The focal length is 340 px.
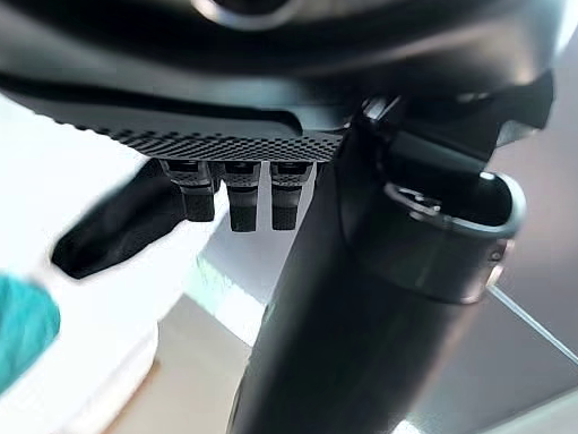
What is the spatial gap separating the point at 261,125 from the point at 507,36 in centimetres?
4.2

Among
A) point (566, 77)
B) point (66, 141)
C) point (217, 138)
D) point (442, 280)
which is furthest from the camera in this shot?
point (566, 77)

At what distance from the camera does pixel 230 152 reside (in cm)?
9.4

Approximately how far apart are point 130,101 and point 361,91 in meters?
0.039

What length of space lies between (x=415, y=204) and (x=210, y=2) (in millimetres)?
41

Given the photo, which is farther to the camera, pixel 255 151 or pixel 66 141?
pixel 66 141

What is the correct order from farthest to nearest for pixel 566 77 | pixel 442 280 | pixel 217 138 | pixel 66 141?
1. pixel 566 77
2. pixel 66 141
3. pixel 217 138
4. pixel 442 280

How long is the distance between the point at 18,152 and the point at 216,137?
308 mm

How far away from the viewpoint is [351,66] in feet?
0.164

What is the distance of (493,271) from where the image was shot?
60mm

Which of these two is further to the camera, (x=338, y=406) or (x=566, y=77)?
(x=566, y=77)

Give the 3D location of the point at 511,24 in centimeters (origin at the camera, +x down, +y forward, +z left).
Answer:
(-2.4, 4.5, -2.8)

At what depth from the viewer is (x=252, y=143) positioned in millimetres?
85

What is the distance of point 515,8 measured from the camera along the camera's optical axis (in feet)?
0.139

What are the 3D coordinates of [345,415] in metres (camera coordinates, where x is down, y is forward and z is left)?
(0.040, 0.069, -0.011)

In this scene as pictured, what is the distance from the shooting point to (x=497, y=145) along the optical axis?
6.2 cm

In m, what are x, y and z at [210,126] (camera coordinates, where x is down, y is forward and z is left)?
(-0.019, 0.071, 0.016)

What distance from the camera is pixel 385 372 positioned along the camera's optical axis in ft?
0.212

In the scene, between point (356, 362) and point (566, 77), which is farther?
point (566, 77)

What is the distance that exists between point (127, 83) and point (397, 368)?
0.068 m

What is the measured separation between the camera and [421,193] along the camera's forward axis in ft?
0.204

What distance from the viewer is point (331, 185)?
6.5cm
